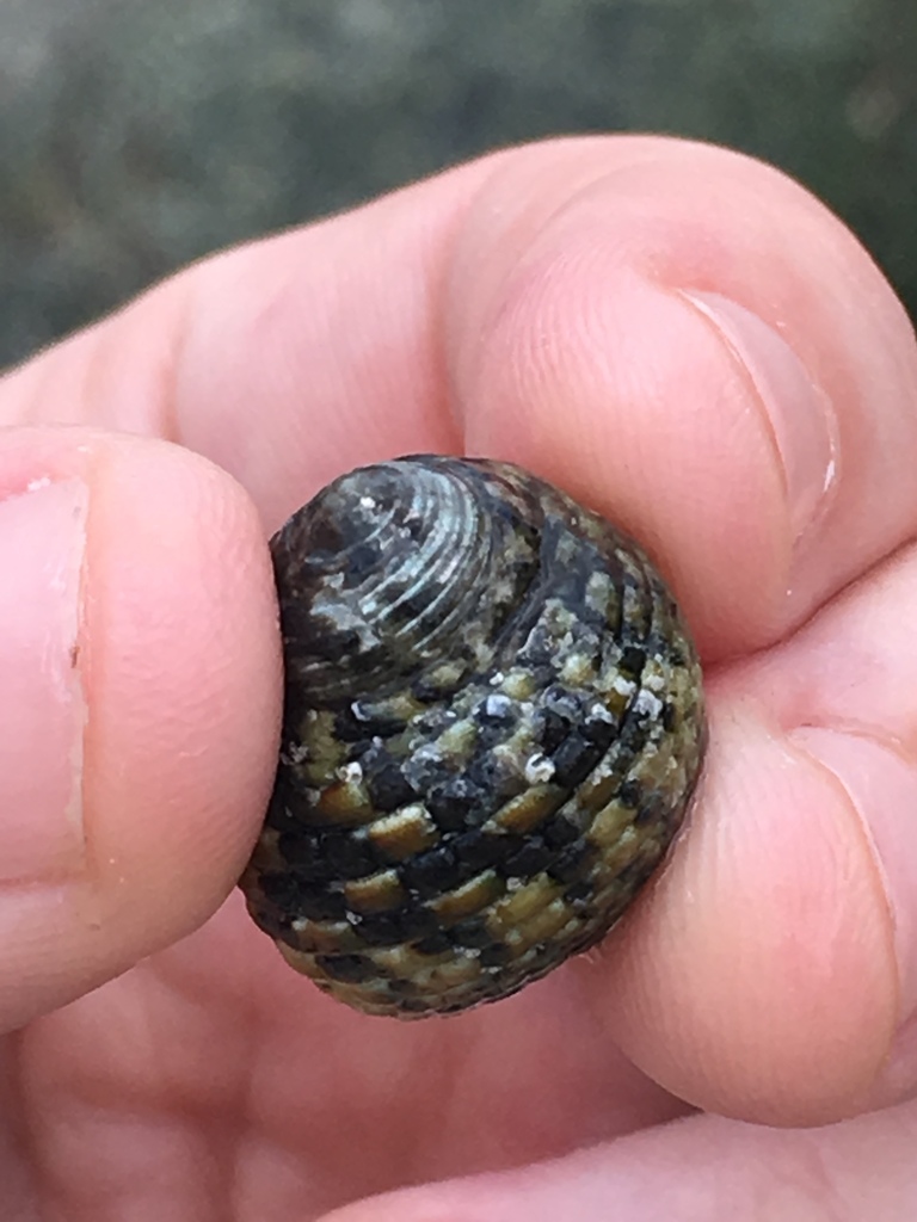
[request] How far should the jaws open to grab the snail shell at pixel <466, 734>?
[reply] approx. 2.1 cm
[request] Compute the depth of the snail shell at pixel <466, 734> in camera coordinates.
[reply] approx. 8.5 cm
